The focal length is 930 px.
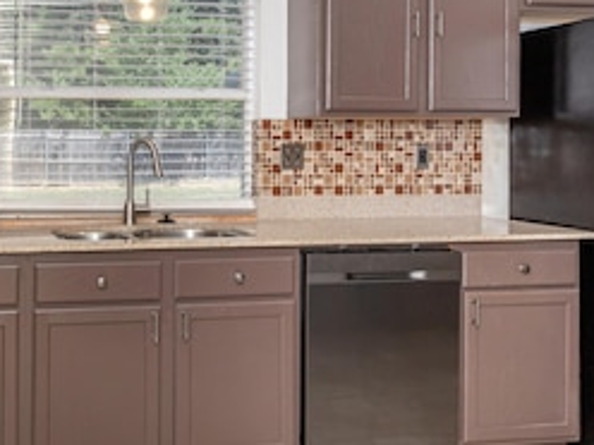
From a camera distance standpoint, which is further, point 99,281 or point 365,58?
point 365,58

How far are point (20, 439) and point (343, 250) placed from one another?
4.30 ft

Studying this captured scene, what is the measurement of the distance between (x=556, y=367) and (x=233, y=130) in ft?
5.40

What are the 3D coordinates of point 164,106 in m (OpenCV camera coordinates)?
(-0.58, -0.50, 3.97)

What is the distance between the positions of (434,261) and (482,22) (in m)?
1.09

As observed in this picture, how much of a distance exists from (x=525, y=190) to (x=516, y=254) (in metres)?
0.70

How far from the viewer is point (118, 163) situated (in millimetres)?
3913

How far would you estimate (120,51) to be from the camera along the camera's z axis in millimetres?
3887

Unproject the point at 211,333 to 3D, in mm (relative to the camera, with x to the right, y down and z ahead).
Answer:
(-306, 393, 3297)

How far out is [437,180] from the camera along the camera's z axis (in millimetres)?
4305

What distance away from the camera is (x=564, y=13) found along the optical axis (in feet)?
13.5

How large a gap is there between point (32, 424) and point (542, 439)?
1966 millimetres

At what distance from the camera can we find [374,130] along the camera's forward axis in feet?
13.7

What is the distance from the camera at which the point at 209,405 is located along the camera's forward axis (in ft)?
10.9

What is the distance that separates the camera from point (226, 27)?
159 inches

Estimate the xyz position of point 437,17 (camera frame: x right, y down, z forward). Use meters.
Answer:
(0.57, -0.84, 3.85)

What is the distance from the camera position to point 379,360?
3473 mm

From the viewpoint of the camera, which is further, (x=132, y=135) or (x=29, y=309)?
(x=132, y=135)

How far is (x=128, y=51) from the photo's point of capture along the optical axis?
3897 millimetres

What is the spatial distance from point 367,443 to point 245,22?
1849 mm

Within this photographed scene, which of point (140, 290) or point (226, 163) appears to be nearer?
point (140, 290)
